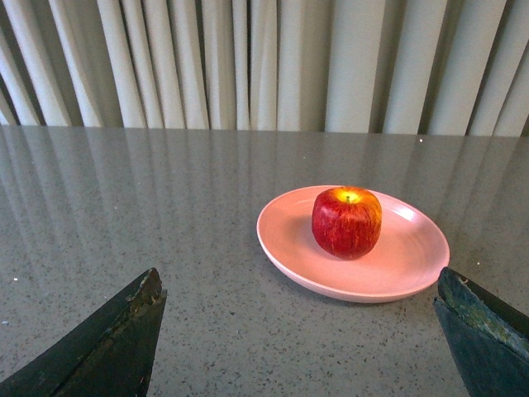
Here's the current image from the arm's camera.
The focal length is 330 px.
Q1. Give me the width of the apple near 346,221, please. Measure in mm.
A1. 66 mm

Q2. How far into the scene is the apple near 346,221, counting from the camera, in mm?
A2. 302 mm

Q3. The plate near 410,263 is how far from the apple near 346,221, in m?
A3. 0.090 m

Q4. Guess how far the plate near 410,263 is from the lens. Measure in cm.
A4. 33.2 cm

